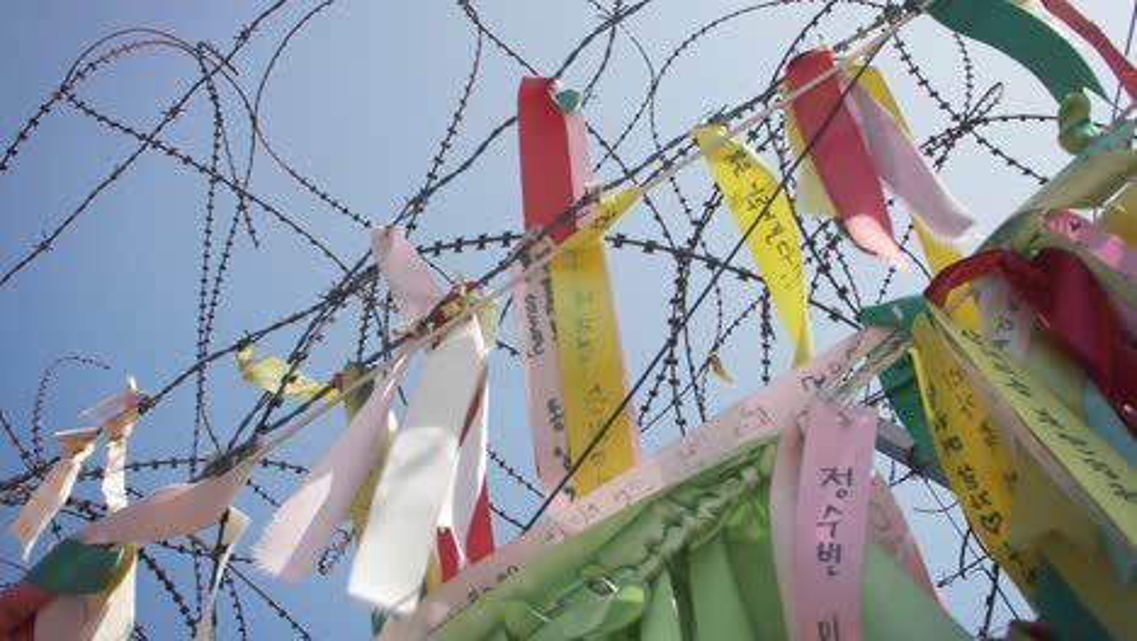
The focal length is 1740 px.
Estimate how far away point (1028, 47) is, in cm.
144.1
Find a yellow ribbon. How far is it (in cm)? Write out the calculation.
Location: (970, 452)
Opposite edges: (919, 316), (1028, 598)
Span in the image = sqrt((1028 - 919)^2 + (598 - 316)^2) = 302 px
True span: about 21.3 cm
Depth = focal length * true span / span in the image = 1740 * 21.3 / 302 = 122.7 cm
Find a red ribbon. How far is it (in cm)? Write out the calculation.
Location: (836, 142)
Opposite edges: (800, 57), (873, 248)
Span in the image = sqrt((873 - 800)^2 + (248 - 57)^2) = 204 px
True span: about 17.0 cm
Depth = focal length * true span / span in the image = 1740 * 17.0 / 204 = 145.0 cm
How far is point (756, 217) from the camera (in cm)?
145.5
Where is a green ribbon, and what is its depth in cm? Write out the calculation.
Location: (76, 569)
Opposite edges: (25, 576), (125, 557)
Span in the image = sqrt((125 - 25)^2 + (576 - 557)^2) = 102 px
True span: about 8.3 cm
Depth = focal length * true span / span in the image = 1740 * 8.3 / 102 = 141.6 cm
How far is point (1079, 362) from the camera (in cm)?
121.4
